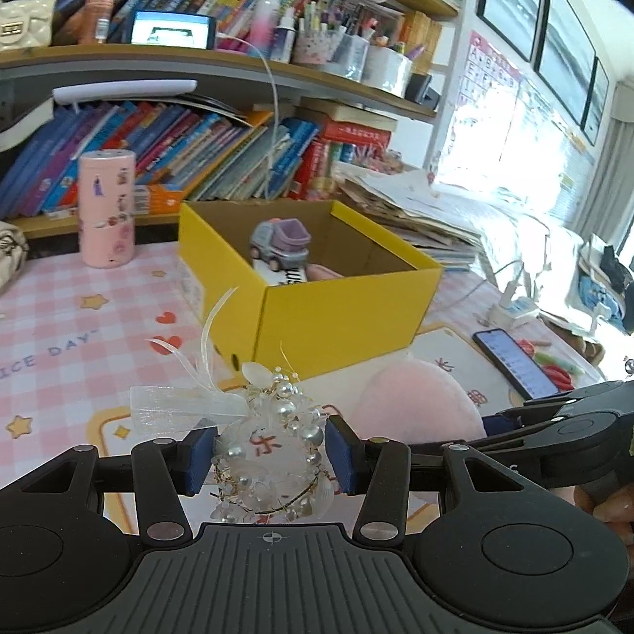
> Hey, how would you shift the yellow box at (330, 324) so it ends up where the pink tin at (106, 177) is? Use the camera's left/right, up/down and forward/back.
Left 276 mm; up 200 mm; forward 72 mm.
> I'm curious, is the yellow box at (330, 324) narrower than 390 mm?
Yes.
